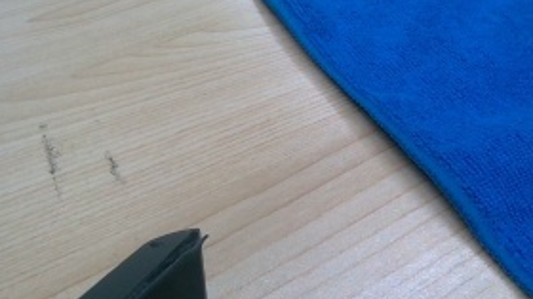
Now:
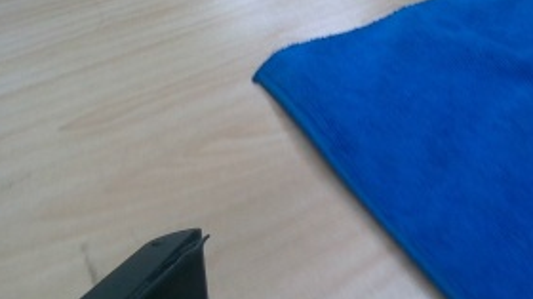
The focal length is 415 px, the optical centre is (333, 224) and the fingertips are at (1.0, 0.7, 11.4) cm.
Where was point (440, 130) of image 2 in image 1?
[424, 19]
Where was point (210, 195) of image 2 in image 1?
[179, 81]
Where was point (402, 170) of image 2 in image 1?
[382, 56]
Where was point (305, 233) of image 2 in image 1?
[274, 118]
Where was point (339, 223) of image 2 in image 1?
[315, 107]
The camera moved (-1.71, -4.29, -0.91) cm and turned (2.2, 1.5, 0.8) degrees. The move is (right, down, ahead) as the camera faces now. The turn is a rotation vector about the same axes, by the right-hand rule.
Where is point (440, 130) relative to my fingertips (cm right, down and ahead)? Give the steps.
In image 1: (424, 19)
Lens distortion: small
Corrected for the turn = (424, 19) rotated by (-2.2, -1.5, -0.8) degrees = (408, 38)
Shift in y = 38 - 130 = -92 px
Pixels from centre = 38 - 224 = -186 px
Depth = (focal length * move down - pixels from centre * move ahead) / shift = (415 * (-4.29) - (-186) * (-0.91)) / (-92) = (-1780.35 - 169.26) / (-92) = -1949.61 / (-92) = 21.2 cm
Right of the camera = (x - centre x) * depth / focal length = (440 - 333) * 21.2 / 415 = 5.5 cm
Down from the camera = (y - centre y) * depth / focal length = (130 - 224) * 21.2 / 415 = -4.8 cm
From the fingertips = (right, down, depth) - fingertips = (5.5, -4.8, 21.2) - (1.0, 0.7, 11.4) = (4.5, -5.5, 9.8) cm
Would closing now pinch that exact spot? no
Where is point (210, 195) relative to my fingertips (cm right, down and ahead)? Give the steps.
In image 1: (179, 81)
Lens distortion: small
Corrected for the turn = (179, 81) rotated by (-2.2, -1.5, -0.8) degrees = (167, 99)
Shift in y = 99 - 195 = -96 px
Pixels from centre = 99 - 224 = -125 px
Depth = (focal length * move down - pixels from centre * move ahead) / shift = (415 * (-4.29) - (-125) * (-0.91)) / (-96) = (-1780.35 - 113.75) / (-96) = -1894.1 / (-96) = 19.7 cm
Right of the camera = (x - centre x) * depth / focal length = (210 - 333) * 19.7 / 415 = -5.8 cm
Down from the camera = (y - centre y) * depth / focal length = (195 - 224) * 19.7 / 415 = -1.4 cm
From the fingertips = (right, down, depth) - fingertips = (-5.8, -1.4, 19.7) - (1.0, 0.7, 11.4) = (-6.8, -2.1, 8.3) cm
Would closing now pinch that exact spot? no
